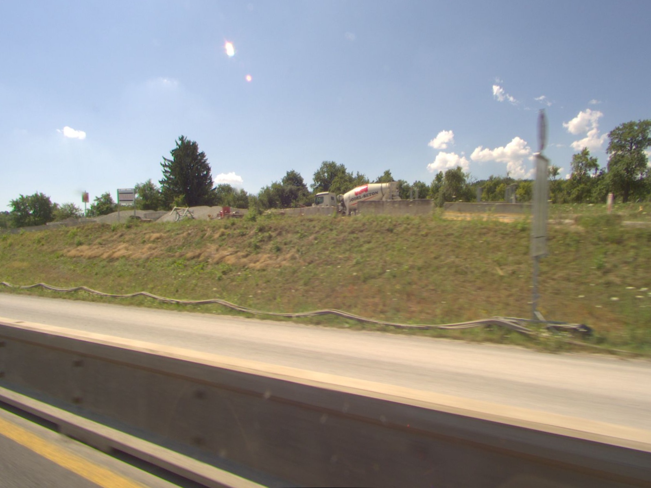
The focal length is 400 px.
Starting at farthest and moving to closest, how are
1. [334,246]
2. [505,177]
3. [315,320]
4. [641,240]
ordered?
[505,177] → [334,246] → [641,240] → [315,320]

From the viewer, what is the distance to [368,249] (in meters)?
16.2

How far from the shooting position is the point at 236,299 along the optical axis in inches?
501

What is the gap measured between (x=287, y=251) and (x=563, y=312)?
11.4 m

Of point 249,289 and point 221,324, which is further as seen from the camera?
point 249,289

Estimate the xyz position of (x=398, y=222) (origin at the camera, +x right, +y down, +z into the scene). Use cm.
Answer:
(319, -91, 1746)

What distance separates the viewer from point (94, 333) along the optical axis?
770 centimetres

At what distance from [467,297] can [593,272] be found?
12.5 ft

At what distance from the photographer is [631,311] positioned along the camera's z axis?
30.1ft

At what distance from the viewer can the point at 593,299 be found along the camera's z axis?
997 cm

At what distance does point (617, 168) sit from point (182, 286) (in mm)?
69637

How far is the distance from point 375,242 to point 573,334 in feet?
31.0

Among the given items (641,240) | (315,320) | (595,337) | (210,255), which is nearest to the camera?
(595,337)

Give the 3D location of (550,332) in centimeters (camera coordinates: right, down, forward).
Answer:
(455, 171, 803)

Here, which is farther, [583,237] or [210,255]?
[210,255]

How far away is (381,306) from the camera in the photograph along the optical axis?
11.6m

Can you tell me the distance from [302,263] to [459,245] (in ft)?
20.3

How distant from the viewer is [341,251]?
649 inches

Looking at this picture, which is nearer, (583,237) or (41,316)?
(41,316)

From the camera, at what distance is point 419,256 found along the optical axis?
579 inches

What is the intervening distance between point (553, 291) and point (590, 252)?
7.94 feet

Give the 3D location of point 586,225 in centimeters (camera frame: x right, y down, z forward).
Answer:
(862, -58, 1318)

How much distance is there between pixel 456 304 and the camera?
10964 mm
